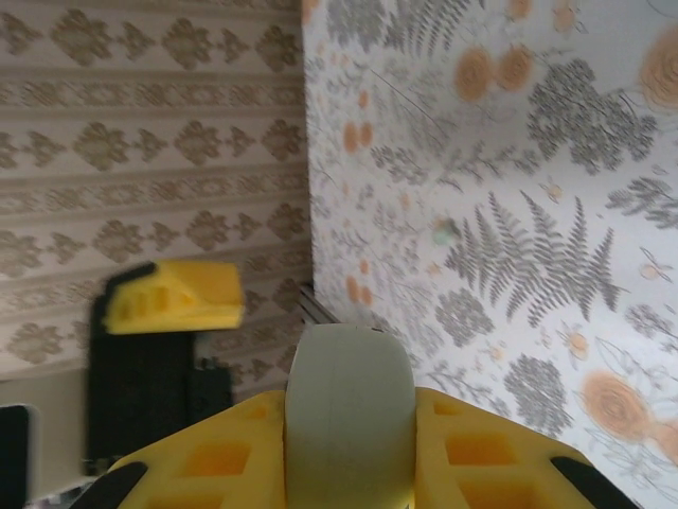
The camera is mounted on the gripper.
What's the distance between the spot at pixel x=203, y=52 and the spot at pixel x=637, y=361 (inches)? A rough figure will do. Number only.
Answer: 26
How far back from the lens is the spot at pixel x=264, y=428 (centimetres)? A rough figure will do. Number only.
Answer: 7
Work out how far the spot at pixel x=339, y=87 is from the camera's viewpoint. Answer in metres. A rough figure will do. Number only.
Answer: 0.52
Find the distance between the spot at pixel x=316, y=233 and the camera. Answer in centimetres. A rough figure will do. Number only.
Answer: 67
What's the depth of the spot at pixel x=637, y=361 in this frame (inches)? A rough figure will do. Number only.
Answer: 9
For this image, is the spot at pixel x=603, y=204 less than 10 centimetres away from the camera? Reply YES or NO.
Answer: NO
